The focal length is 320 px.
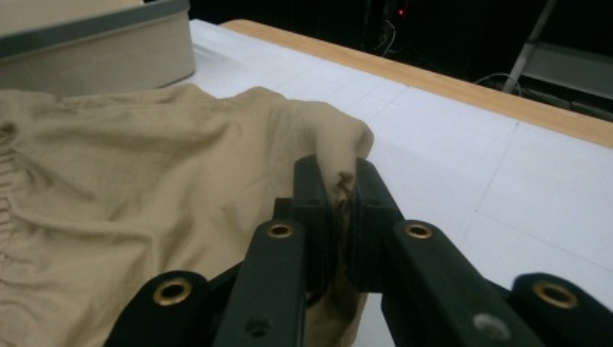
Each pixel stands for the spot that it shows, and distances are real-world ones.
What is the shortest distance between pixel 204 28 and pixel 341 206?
20.76 inches

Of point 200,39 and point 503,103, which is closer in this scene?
point 503,103

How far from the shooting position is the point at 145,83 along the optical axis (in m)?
0.344

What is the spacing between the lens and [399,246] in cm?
6.6

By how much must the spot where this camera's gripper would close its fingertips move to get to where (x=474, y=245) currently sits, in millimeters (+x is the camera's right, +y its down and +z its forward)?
(103, 41, 95)

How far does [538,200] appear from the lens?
0.239 metres

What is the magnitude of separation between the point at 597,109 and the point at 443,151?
5.091ft

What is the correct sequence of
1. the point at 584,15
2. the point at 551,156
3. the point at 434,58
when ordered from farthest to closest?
the point at 434,58, the point at 584,15, the point at 551,156

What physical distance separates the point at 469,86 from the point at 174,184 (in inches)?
14.84

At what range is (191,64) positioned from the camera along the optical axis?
1.236ft

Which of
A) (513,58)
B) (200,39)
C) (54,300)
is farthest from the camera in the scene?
(513,58)

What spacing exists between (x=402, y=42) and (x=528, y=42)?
630mm

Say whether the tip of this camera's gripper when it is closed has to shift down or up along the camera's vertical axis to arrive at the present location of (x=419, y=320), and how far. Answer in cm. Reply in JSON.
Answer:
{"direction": "down", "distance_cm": 2.0}

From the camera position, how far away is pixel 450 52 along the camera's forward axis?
1.525m

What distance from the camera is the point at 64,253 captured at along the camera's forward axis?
191 mm

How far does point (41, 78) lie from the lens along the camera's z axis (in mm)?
270

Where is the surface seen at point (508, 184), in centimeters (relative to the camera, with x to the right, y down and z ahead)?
(16.2, 0.9, 25.1)

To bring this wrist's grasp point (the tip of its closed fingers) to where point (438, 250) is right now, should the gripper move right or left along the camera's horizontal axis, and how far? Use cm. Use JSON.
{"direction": "right", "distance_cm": 1.8}

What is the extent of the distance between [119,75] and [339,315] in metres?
0.335

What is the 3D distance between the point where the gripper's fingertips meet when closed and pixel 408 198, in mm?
144

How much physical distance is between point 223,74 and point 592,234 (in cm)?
38.5

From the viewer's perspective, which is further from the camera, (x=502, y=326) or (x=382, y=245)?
(x=382, y=245)

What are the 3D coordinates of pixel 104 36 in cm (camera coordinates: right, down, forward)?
(-18.7, -12.7, 29.1)

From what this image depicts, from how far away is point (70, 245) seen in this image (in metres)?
0.195

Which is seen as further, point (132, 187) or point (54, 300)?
point (132, 187)

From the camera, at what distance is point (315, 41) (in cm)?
52.4

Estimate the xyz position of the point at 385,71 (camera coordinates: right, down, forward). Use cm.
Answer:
(11.1, -14.2, 43.8)
